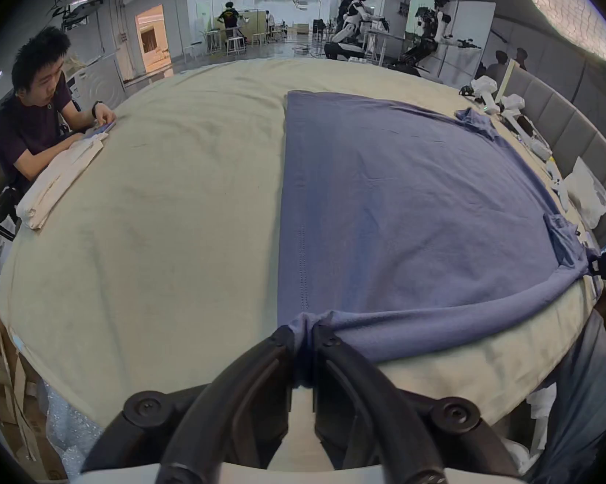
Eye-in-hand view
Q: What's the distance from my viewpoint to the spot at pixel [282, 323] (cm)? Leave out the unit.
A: 13.7
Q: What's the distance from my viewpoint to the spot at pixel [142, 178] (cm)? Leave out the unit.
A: 21.7
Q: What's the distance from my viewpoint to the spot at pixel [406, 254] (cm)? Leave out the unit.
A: 16.7
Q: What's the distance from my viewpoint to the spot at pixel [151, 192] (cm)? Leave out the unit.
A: 20.3
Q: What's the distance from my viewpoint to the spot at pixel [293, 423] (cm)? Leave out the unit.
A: 10.3
